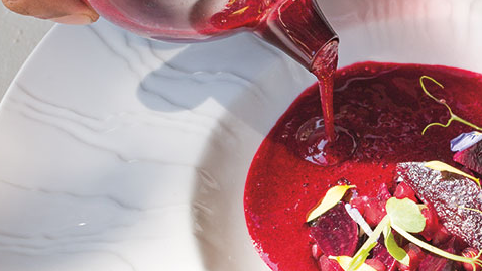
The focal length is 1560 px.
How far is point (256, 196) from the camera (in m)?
0.507
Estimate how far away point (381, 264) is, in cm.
48.2
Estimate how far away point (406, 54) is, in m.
0.543
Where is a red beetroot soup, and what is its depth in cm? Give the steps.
Location: (355, 148)
Endpoints: (246, 221), (475, 73)
Apparent span = sqrt((475 - 246)**2 + (221 - 73)**2) = 273 px
Real span ~ 9.2 cm
Depth = focal length * real span / apparent span = 1560 * 9.2 / 273 = 52.6 cm
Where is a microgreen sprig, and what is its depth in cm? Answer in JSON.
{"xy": [448, 108], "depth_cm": 53.5}
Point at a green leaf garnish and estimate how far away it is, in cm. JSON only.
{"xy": [448, 254], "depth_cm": 48.0}
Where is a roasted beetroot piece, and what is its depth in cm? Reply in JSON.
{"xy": [457, 205], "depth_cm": 48.5}
